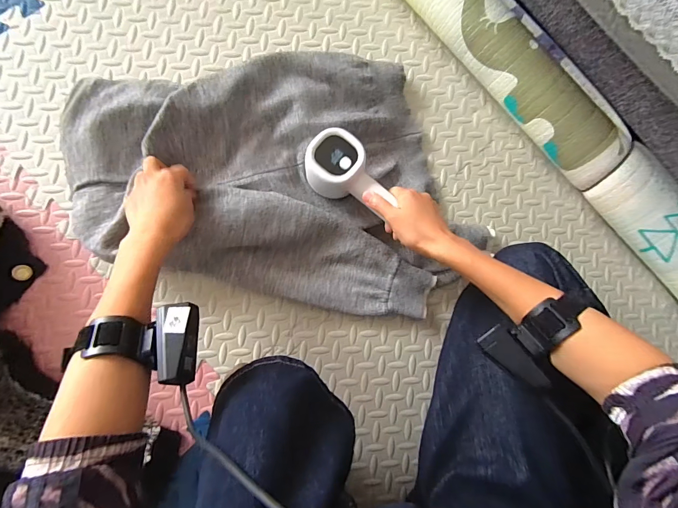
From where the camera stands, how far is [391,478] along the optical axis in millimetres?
498

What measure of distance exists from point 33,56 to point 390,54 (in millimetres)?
500

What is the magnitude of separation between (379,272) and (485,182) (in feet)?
0.752

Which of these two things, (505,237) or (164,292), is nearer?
(164,292)

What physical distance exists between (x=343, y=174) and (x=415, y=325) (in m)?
0.247

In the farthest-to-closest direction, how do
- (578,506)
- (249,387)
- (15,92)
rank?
1. (15,92)
2. (578,506)
3. (249,387)

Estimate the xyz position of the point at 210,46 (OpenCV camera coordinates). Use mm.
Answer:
(-185, -299, 510)

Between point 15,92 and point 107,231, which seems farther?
point 15,92

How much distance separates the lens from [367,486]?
49.2 centimetres

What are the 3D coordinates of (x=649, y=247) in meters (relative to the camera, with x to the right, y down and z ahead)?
(0.470, -0.010, 0.536)

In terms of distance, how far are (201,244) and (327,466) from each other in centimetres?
29.2

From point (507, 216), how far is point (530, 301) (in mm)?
257

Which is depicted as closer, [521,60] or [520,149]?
[521,60]

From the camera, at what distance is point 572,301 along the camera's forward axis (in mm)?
326

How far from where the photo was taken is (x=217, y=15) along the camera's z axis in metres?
0.516

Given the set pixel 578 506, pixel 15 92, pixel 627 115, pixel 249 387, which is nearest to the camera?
pixel 249 387

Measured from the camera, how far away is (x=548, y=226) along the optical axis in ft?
1.846

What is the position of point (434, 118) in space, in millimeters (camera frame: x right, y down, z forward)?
(150, -211, 552)

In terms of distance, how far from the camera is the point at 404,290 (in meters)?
0.503

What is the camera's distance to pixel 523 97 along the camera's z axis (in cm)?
51.7

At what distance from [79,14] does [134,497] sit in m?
0.600

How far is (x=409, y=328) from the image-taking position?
20.52 inches

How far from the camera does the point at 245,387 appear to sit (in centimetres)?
33.8
